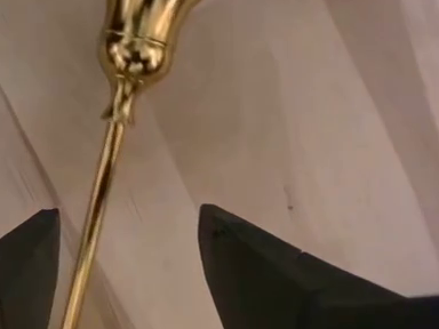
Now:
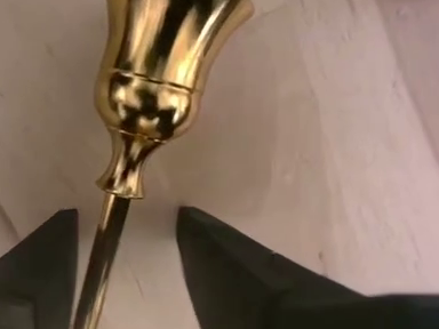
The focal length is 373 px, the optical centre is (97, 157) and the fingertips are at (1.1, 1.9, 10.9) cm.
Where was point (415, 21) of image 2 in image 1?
[351, 0]
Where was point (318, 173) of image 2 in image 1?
[280, 116]
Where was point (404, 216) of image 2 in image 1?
[354, 152]
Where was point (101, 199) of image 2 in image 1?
[104, 128]
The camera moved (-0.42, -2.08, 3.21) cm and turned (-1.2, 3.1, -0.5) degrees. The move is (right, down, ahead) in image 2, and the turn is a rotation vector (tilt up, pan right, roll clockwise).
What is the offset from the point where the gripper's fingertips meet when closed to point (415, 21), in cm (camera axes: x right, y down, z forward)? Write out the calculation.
In image 1: (351, 0)
Lens distortion: small
With the camera's turn undone = (351, 0) rotated by (1.2, -3.1, 0.5) degrees = (326, -2)
Parallax in x = 326 − 415 = -89 px
Pixels from centre = 326 − 97 = 229 px
Depth = (focal length × move right − pixels from centre × move ahead) / parallax = (373 × (-0.42) − 229 × 3.21) / (-89) = (-156.66 − 735.09) / (-89) = -891.75 / (-89) = 10.0 cm
Right of the camera = (x − centre x) × depth / focal length = (415 − 97) × 10.0 / 373 = 8.5 cm
Down from the camera = (y − centre y) × depth / focal length = (21 − 157) × 10.0 / 373 = -3.6 cm
Offset = (right, down, depth) − fingertips = (8.5, -3.6, 10.0) − (1.1, 1.9, 10.9) = (7.4, -5.5, -0.9) cm
Is that point where the fingertips would close? no
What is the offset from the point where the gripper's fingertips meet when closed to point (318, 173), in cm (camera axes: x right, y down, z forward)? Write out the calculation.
In image 1: (280, 116)
Lens distortion: small
With the camera's turn undone = (280, 116) rotated by (1.2, -3.1, 0.5) degrees = (256, 111)
Parallax in x = 256 − 318 = -62 px
Pixels from centre = 256 − 97 = 159 px
Depth = (focal length × move right − pixels from centre × move ahead) / parallax = (373 × (-0.42) − 159 × 3.21) / (-62) = (-156.66 − 510.39) / (-62) = -667.05 / (-62) = 10.8 cm
Right of the camera = (x − centre x) × depth / focal length = (318 − 97) × 10.8 / 373 = 6.4 cm
Down from the camera = (y − centre y) × depth / focal length = (173 − 157) × 10.8 / 373 = 0.5 cm
Offset = (right, down, depth) − fingertips = (6.4, 0.5, 10.8) − (1.1, 1.9, 10.9) = (5.3, -1.4, -0.1) cm
Is that point where the fingertips would close? no
